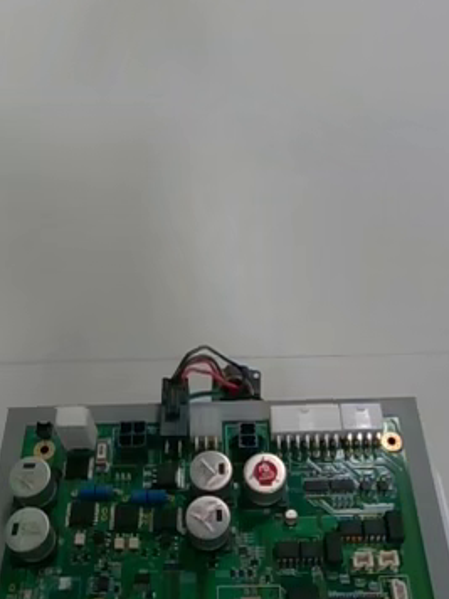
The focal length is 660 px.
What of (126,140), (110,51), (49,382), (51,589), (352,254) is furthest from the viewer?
(110,51)

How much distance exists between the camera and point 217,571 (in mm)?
266

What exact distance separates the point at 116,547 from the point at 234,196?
404 millimetres

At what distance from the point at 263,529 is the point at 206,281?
0.973 feet

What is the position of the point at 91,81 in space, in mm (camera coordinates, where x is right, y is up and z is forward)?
(-151, 248, 749)

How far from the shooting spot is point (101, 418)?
1.016 ft

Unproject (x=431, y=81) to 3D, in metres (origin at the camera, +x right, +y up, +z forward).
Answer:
(0.229, 0.242, 0.734)

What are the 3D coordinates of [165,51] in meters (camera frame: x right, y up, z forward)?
(-0.070, 0.297, 0.788)

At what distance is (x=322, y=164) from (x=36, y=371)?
0.337 metres

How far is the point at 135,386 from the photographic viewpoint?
19.02 inches

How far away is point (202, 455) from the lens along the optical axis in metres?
0.279

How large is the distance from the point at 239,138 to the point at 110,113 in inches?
5.76

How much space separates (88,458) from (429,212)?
16.45 inches

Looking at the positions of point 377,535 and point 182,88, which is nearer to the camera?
point 377,535

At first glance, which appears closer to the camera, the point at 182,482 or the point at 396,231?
the point at 182,482

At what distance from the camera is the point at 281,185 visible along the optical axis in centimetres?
62.5

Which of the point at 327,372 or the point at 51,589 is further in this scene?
the point at 327,372

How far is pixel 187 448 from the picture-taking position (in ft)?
0.966

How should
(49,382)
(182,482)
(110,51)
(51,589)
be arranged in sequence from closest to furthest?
1. (51,589)
2. (182,482)
3. (49,382)
4. (110,51)

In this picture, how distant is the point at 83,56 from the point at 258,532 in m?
0.665

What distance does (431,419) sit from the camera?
0.461 meters

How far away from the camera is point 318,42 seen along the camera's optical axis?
79.2cm

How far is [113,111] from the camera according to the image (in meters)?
0.711
